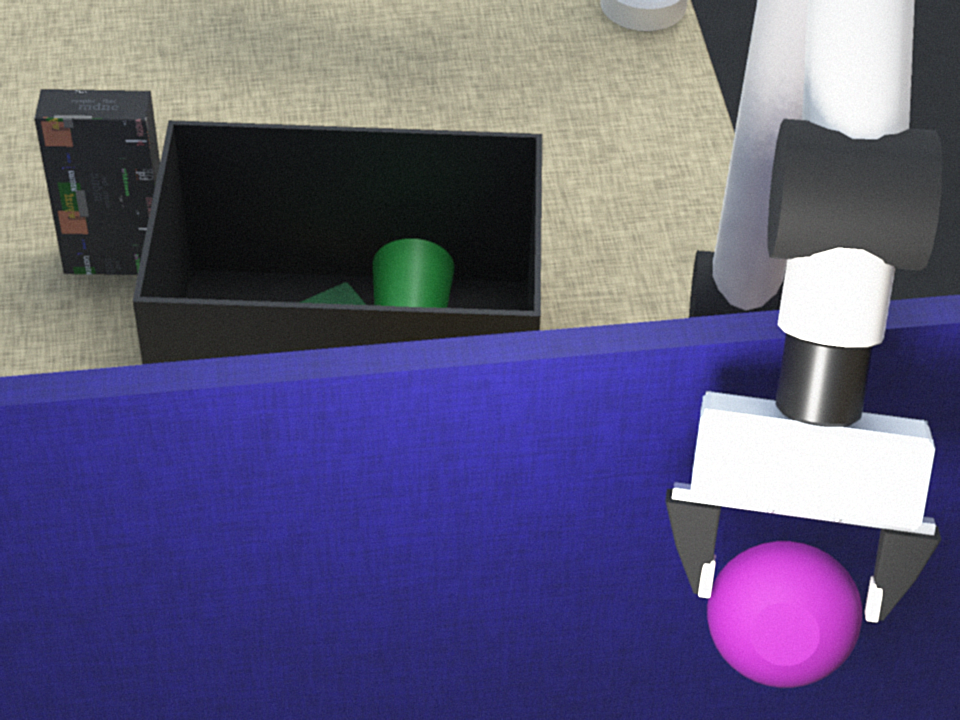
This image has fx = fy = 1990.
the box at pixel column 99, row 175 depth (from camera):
1.62 m
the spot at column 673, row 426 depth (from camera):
1.09 m
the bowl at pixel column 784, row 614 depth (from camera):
1.03 m
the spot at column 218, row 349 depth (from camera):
1.50 m
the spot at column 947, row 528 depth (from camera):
1.21 m
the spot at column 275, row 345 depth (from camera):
1.49 m
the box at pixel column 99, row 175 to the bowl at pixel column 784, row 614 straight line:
0.81 m
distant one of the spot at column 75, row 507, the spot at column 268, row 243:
the spot at column 268, row 243
